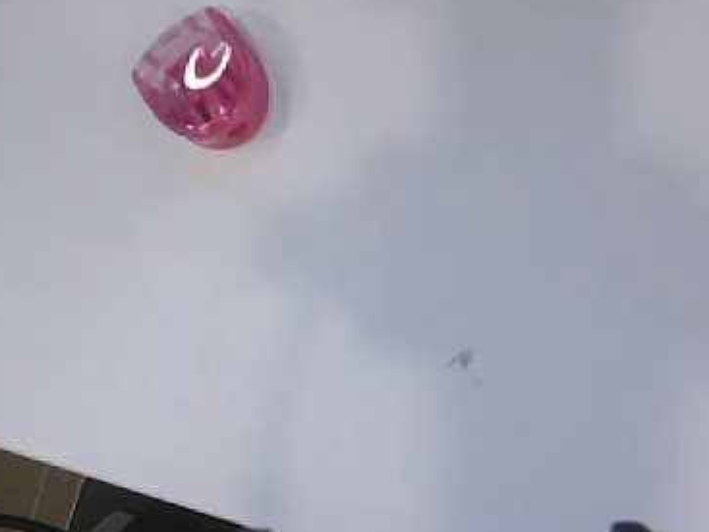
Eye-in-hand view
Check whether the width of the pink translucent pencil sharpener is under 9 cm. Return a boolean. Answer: True
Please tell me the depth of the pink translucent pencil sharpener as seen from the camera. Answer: 30.0 cm
